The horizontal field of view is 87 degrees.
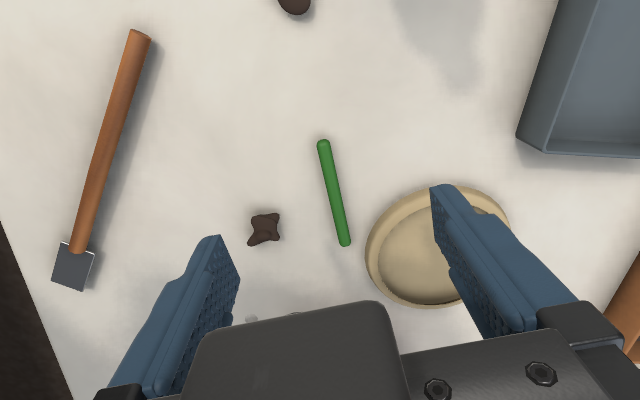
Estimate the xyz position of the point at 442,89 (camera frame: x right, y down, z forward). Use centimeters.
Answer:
(10.8, -9.8, 30.1)

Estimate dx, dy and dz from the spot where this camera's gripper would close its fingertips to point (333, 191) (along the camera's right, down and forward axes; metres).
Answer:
(0.009, -0.025, 0.174)

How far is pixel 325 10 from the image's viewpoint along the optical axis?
0.27m

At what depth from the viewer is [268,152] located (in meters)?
0.33

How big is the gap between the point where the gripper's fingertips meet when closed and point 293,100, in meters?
0.18

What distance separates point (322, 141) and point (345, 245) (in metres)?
0.12

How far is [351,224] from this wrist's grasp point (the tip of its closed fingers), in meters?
0.21

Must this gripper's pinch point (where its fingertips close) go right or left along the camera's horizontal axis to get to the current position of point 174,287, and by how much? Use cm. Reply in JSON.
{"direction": "left", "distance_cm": 5.7}

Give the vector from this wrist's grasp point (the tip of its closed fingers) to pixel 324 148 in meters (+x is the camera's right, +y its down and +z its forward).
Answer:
(0.000, -0.064, 0.154)

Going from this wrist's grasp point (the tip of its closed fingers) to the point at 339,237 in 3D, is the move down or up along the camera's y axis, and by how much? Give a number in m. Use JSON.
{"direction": "down", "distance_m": 0.023}

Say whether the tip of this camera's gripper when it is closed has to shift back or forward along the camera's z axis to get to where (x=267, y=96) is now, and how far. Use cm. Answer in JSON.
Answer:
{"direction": "forward", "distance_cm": 14.4}

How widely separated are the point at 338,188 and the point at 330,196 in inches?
0.44

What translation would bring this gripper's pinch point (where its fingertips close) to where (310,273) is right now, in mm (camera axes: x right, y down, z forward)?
(-15, 68, 233)

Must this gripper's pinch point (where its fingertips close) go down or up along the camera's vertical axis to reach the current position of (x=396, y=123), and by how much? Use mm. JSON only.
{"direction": "up", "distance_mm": 87}

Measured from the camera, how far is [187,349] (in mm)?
109

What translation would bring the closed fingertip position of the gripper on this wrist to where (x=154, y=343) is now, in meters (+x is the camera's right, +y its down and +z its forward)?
(-0.053, 0.026, -0.056)

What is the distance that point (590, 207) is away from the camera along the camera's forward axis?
358 mm

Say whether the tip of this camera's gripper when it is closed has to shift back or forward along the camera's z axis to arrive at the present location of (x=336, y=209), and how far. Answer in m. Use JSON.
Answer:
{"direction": "forward", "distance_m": 0.183}

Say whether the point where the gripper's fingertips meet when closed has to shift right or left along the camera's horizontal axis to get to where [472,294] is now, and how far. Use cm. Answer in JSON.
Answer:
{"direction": "right", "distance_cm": 4.9}
